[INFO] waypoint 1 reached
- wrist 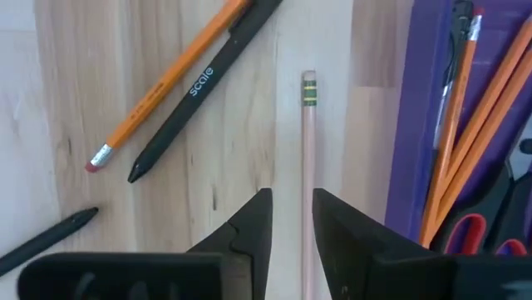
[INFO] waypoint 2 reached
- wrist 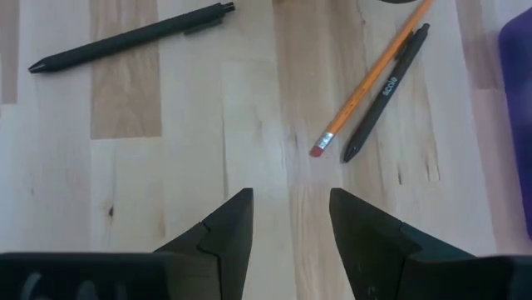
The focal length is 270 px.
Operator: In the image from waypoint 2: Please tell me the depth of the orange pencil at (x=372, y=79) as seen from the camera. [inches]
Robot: around 8.6 inches
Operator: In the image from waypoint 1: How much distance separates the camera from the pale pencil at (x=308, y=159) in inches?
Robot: around 6.7 inches
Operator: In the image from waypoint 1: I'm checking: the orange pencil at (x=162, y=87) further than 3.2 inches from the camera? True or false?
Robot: true
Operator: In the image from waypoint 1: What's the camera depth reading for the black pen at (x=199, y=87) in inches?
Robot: around 5.9 inches
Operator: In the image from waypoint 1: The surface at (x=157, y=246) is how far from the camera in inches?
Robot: around 6.7 inches
